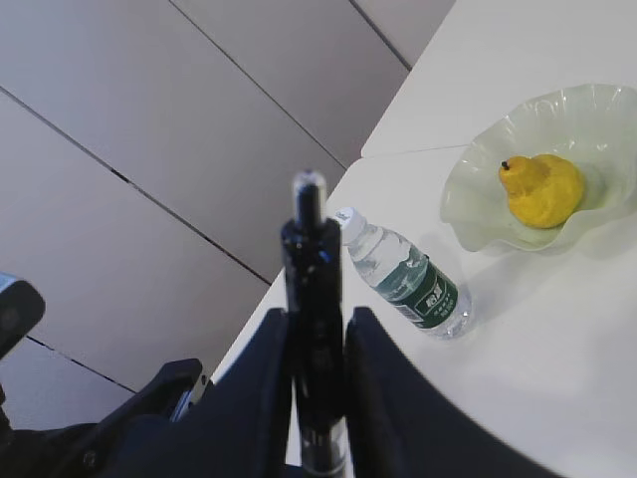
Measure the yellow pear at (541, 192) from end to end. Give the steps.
Real span ≈ 7.3 cm
Endpoints: (541, 154), (541, 228)
Span in pixels = 228 − 154 = 74 px
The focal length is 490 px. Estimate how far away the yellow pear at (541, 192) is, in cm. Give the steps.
Depth = focal length × real span ÷ span in pixels = 490 × 7.3 ÷ 74 = 48.3 cm
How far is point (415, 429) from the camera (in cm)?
7.0
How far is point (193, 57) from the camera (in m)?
1.090
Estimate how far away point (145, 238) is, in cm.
108.6
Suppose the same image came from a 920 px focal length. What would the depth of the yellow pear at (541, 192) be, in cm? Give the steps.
Depth = focal length × real span ÷ span in pixels = 920 × 7.3 ÷ 74 = 90.8 cm
